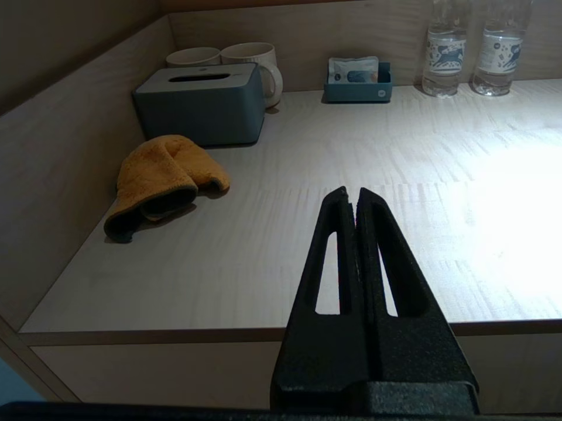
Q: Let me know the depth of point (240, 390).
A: Looks like 14.9 inches.
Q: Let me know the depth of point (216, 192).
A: Looks like 19.2 inches.
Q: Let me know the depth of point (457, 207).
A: Looks like 15.9 inches.
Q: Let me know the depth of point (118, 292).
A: Looks like 14.7 inches.
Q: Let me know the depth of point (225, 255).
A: Looks like 15.5 inches.
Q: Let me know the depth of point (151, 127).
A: Looks like 22.4 inches.
